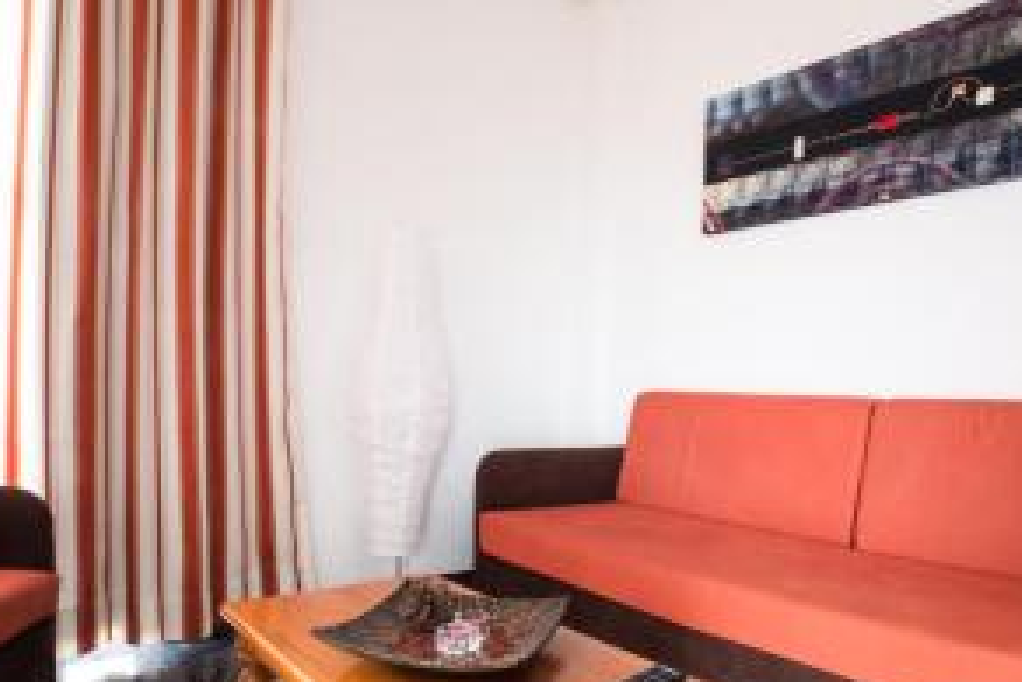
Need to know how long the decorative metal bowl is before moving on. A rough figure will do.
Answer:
0.4 metres
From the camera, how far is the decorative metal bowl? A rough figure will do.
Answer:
1.3 metres
